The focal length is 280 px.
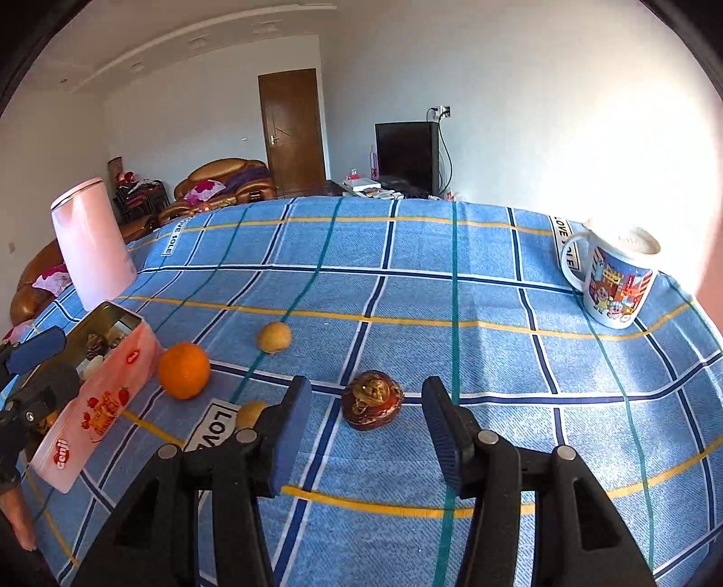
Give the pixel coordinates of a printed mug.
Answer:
(615,280)

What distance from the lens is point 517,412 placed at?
15.4 centimetres

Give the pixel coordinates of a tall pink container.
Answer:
(93, 244)

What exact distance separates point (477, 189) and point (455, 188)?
0.609 feet

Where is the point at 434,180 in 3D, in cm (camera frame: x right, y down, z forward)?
(38.2, -71.4, 137.0)

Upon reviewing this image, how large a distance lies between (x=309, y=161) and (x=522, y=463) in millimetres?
4537

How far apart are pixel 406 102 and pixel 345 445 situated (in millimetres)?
2121

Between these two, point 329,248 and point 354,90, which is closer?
point 329,248

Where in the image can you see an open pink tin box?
[102,384]

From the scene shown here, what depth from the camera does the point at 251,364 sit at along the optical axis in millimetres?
211

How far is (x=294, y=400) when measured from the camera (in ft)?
0.32

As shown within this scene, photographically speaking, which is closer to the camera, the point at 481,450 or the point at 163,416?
the point at 481,450

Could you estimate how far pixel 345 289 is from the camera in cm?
28.8

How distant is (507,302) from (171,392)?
0.31m

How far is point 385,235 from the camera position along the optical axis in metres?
0.33

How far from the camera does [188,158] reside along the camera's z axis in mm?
2966

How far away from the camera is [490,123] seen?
1.00 m

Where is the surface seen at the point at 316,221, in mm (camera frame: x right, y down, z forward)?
(-64, -120, 351)

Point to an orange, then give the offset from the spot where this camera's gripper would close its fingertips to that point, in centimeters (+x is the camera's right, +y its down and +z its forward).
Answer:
[184,370], offset (-13.4, 0.7, 4.1)

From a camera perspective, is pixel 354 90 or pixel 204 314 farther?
pixel 354 90

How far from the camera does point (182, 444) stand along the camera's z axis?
0.15 m
